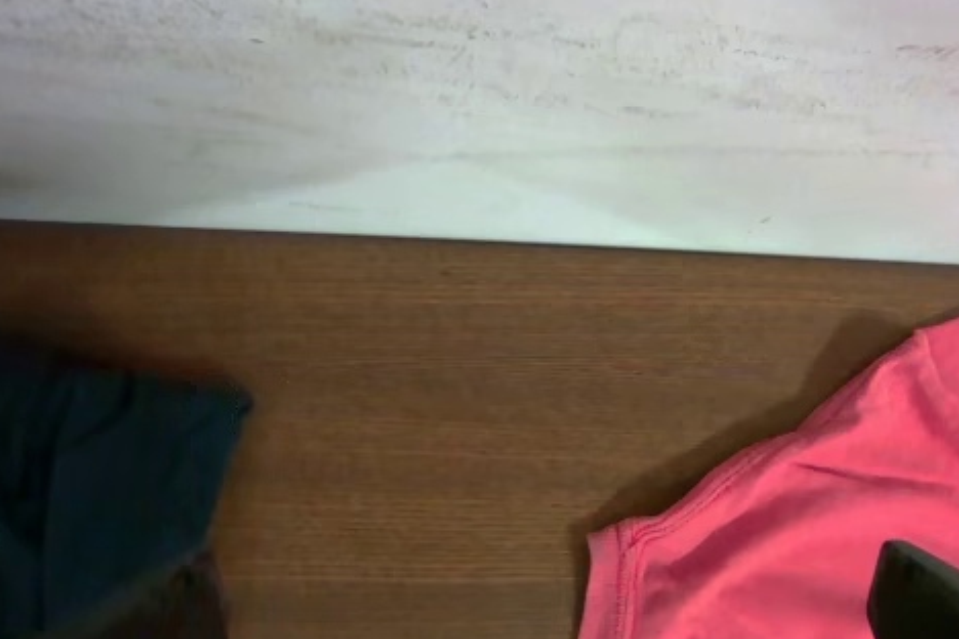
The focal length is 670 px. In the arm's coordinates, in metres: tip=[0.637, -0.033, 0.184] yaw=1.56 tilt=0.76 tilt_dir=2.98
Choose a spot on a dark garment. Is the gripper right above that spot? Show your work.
Dark garment: pixel (62, 486)
Going straight down, the gripper lands at: (483, 557)
Gap right in the picture: about -0.138 m
Gap up in the picture: about 0.022 m
Picture right, in the arm's axes = (cos(yaw), sin(yaw)) = (cos(1.56), sin(1.56)) = (0.011, 1.000)
Picture up, in the arm's axes = (-sin(yaw), cos(yaw)) = (-1.000, 0.011)
Move = gap right * picture right + gap up * picture up = -0.138 * (0.011, 1.000) + 0.022 * (-1.000, 0.011) = (-0.024, -0.138) m
Target = tip + move = (0.637, -0.033) + (-0.024, -0.138) = (0.613, -0.171) m
Distance to move = sqrt((-0.024)^2 + (-0.138)^2) = 0.140 m
Lined up (within 0.02 m)? 0.140 >= 0.02, so no
